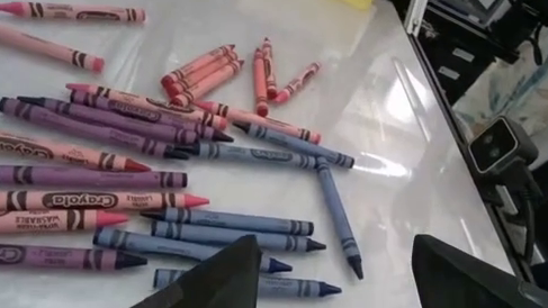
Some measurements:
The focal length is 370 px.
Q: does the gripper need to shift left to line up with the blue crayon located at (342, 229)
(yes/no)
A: no
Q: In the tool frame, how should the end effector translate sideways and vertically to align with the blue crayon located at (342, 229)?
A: 1.4 cm to the right, 4.2 cm down
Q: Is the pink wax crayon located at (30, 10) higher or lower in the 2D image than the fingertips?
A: higher
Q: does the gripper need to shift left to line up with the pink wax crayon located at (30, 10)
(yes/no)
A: yes
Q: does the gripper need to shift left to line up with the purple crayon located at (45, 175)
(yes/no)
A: yes
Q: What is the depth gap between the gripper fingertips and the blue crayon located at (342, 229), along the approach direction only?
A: about 10.3 cm
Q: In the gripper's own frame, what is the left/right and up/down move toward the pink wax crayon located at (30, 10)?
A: 18.9 cm to the left, 8.6 cm up
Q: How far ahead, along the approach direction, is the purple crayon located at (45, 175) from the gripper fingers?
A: about 5.8 cm
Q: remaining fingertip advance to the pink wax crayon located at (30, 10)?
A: about 16.6 cm
